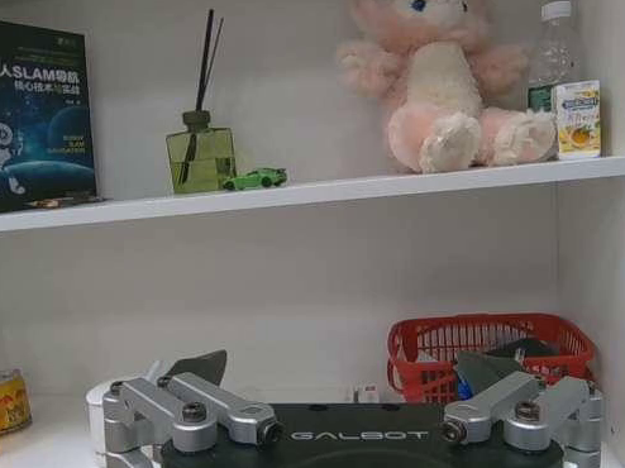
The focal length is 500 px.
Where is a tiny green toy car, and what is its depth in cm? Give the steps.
Position in the image: (256, 177)
Edges: (224, 182), (287, 175)
Apparent span = sqrt((287 - 224)^2 + (182 - 175)^2) = 63 px
Actual span: about 3.2 cm
Distance from the camera = focal length * actual span / apparent span = 500 * 3.2 / 63 = 25.4 cm
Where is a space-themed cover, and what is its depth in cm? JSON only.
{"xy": [19, 106], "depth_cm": 27.3}
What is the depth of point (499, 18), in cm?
26.7
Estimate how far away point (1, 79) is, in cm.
26.5
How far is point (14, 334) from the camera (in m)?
0.356
